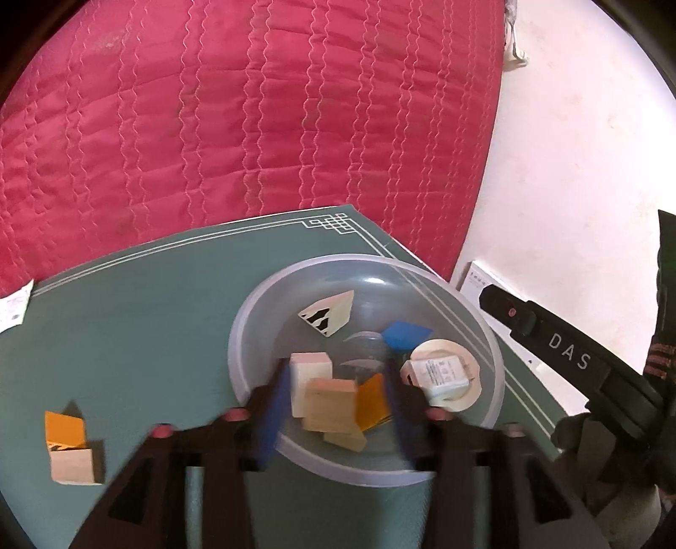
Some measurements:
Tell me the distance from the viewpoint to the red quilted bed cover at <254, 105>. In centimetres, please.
It's 30.2 centimetres away.
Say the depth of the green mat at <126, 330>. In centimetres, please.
Approximately 20.2 centimetres.
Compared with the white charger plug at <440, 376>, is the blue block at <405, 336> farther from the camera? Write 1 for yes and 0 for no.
1
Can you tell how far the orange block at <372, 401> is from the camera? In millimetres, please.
Approximately 162 millimetres.
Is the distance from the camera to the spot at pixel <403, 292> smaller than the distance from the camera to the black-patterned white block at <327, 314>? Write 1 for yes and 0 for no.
0
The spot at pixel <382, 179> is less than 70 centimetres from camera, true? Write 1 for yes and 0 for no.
1
